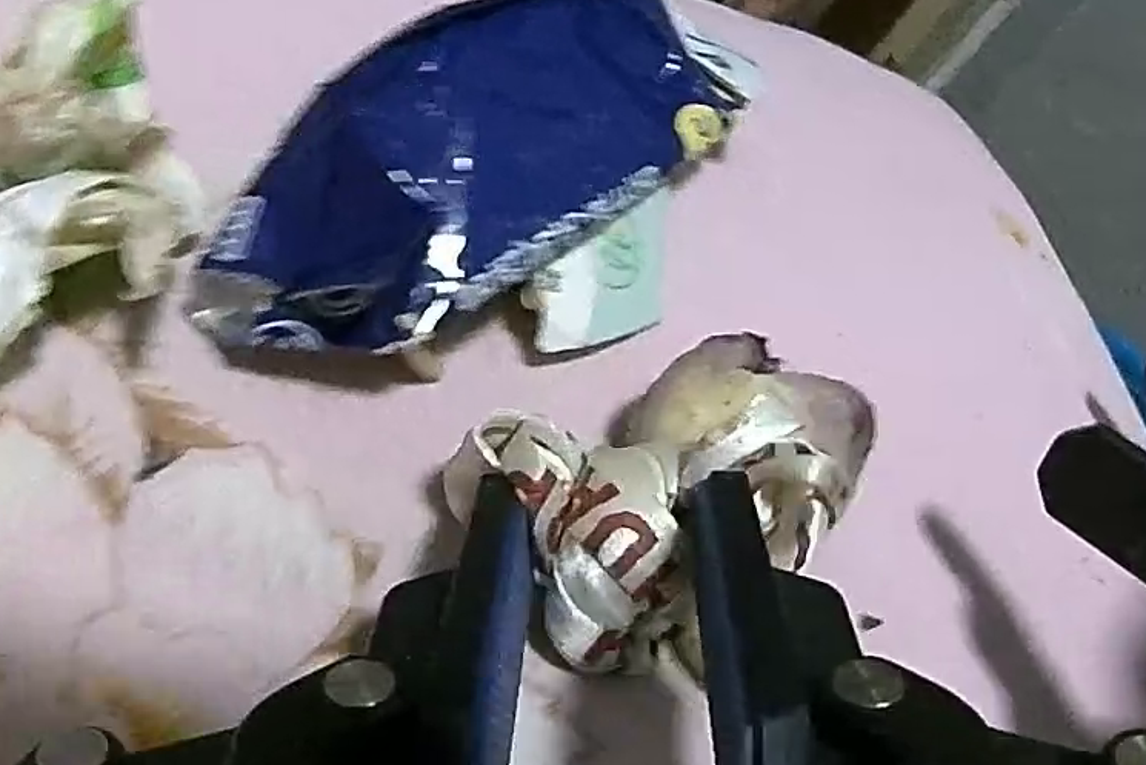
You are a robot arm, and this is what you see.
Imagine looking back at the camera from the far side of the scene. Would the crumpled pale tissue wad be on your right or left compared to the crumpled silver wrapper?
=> right
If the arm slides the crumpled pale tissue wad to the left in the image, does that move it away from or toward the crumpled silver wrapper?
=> away from
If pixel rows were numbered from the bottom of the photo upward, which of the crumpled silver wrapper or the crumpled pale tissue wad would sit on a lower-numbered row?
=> the crumpled silver wrapper
